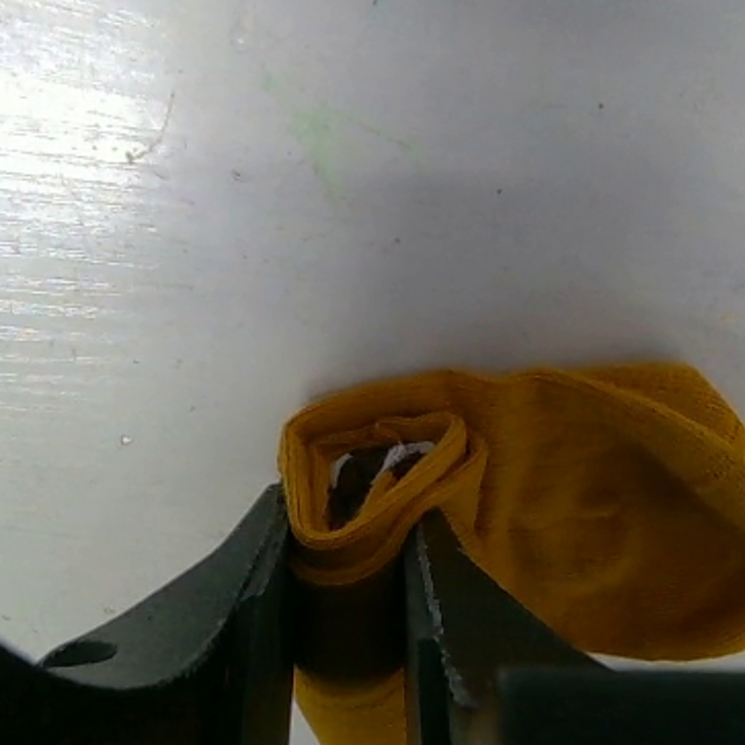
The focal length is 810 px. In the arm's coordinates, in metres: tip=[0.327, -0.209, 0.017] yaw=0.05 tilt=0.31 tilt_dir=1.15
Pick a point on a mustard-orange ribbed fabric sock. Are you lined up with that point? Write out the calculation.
Mustard-orange ribbed fabric sock: pixel (612, 497)
Going straight down, the gripper lands at: (351, 466)
Error right in the picture ≈ 0.050 m
Error up in the picture ≈ -0.002 m
Picture right, in the arm's axes = (cos(yaw), sin(yaw)) = (cos(0.05), sin(0.05)) = (0.999, 0.050)
Picture up, in the arm's axes = (-sin(yaw), cos(yaw)) = (-0.050, 0.999)
Move = error right × picture right + error up × picture up = 0.050 × (0.999, 0.050) + (-0.002) × (-0.050, 0.999) = (0.050, 0.001) m
Target = tip + move = (0.327, -0.209) + (0.050, 0.001) = (0.377, -0.208) m
Length of the move = √(0.050² + 0.001²) = 0.050 m
Lined up (within 0.02 m)? 0.050 ≥ 0.02, so no
